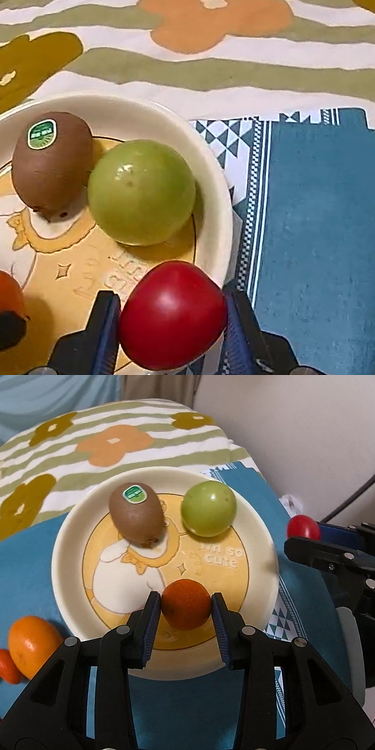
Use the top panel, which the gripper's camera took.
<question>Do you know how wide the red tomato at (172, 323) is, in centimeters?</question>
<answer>3.4 cm</answer>
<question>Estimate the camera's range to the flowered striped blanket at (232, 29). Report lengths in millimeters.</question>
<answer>606 mm</answer>
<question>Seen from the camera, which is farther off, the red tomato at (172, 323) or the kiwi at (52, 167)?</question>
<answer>the kiwi</answer>
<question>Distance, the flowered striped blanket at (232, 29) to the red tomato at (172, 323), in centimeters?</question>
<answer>61.2 cm</answer>
